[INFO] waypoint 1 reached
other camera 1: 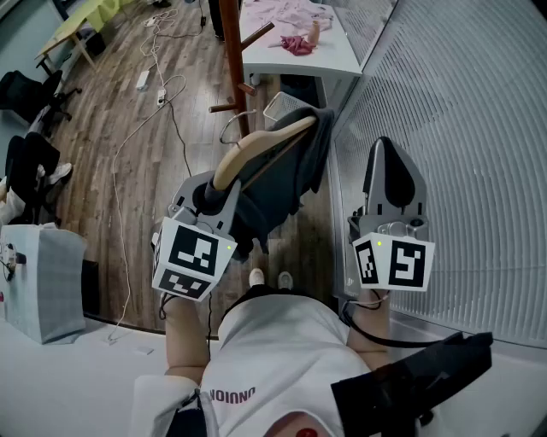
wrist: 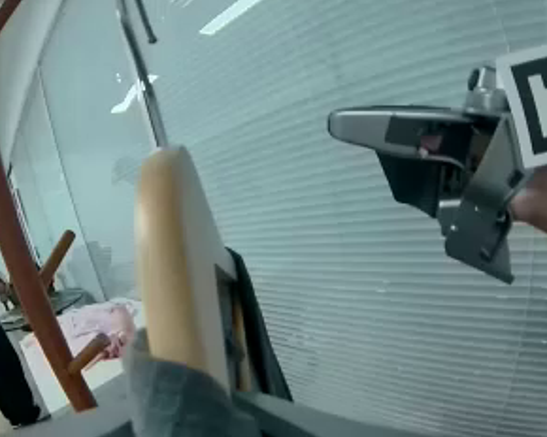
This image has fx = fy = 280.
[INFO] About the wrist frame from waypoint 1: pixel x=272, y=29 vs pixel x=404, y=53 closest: pixel x=404, y=53
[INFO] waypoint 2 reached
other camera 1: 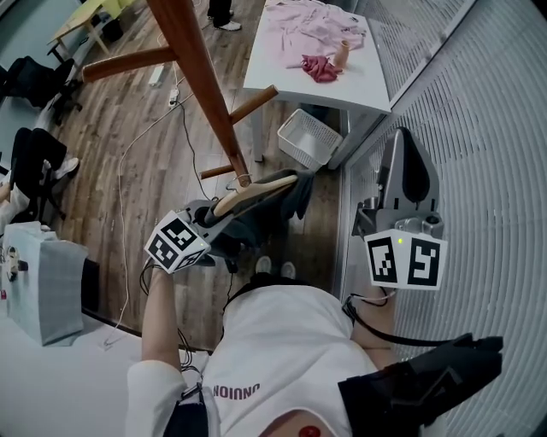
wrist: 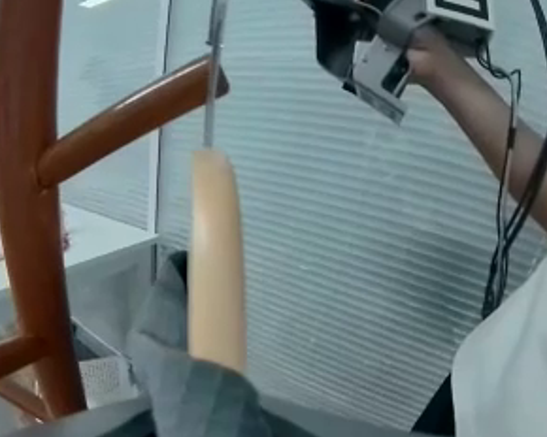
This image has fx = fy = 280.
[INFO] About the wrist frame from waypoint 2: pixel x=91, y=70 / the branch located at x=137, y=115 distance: 986 mm
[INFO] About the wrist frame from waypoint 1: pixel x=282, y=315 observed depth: 779 mm
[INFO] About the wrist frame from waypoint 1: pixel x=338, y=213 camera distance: 625 mm
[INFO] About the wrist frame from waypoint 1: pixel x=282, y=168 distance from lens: 675 mm
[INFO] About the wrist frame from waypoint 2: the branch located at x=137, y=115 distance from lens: 99 mm
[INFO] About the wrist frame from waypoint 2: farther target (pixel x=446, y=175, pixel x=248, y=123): pixel x=248, y=123
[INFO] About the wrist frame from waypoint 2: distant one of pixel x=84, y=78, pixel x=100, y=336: pixel x=100, y=336
